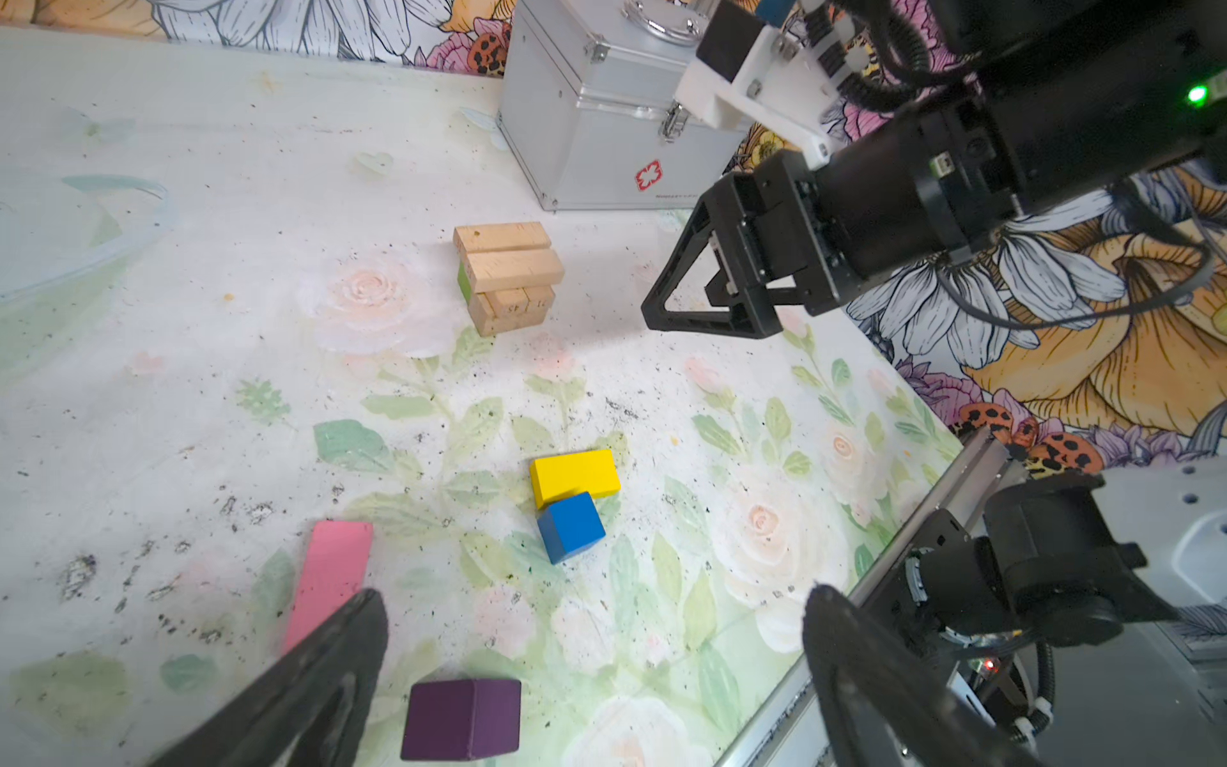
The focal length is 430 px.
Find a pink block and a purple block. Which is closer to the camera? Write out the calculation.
Pink block: at (333, 571), depth ~ 22.7 cm
Purple block: at (462, 718), depth ~ 20.5 cm
Compare the depths: 20.5 < 22.7
Closer: purple block
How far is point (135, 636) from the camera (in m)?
0.199
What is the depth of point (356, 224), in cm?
37.5
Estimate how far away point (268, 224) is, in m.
0.343
